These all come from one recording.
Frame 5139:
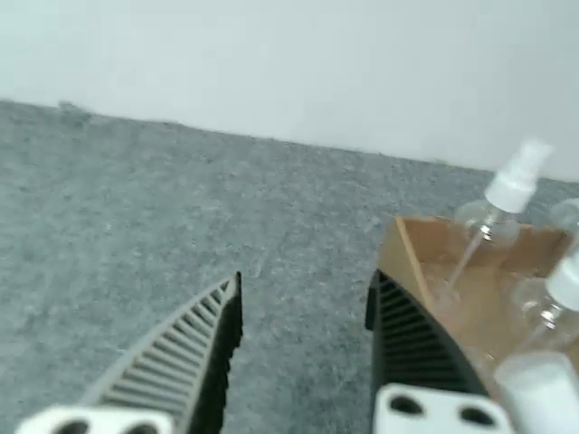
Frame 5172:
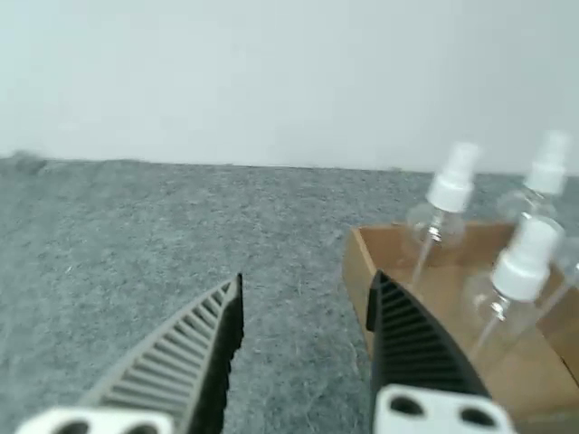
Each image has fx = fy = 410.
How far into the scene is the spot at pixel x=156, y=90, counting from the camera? about 392 millimetres
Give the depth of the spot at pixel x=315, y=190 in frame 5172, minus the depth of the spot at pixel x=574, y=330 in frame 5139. 216 millimetres
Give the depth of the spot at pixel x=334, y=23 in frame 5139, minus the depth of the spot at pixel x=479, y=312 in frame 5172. 134 millimetres
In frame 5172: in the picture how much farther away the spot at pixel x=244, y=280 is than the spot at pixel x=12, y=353 about 65 millimetres
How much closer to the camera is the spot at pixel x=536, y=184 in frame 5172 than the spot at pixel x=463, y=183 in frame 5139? 151 millimetres
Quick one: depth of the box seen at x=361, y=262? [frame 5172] about 303 millimetres
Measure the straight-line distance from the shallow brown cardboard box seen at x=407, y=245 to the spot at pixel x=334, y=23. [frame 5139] about 210 millimetres
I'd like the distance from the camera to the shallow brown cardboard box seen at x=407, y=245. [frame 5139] about 291 millimetres
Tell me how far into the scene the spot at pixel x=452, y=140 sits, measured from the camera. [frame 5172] about 462 millimetres
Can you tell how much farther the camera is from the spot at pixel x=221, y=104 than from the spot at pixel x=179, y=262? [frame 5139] about 105 millimetres
